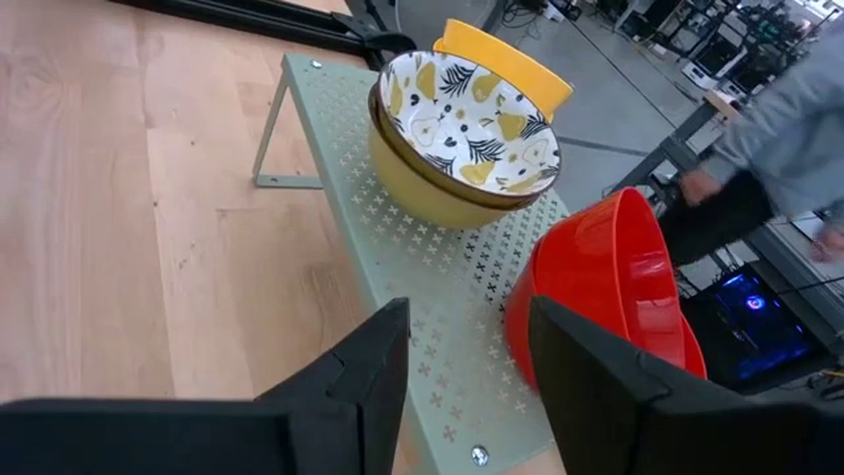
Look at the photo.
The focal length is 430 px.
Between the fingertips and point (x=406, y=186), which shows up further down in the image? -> the fingertips
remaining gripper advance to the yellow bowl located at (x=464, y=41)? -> 0.316 metres
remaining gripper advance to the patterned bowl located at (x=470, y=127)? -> 0.197 metres
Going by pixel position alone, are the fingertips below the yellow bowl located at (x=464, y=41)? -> yes
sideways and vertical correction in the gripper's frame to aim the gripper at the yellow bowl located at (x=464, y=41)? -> right: 0.024 metres, up: 0.088 metres
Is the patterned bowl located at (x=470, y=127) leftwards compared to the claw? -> no
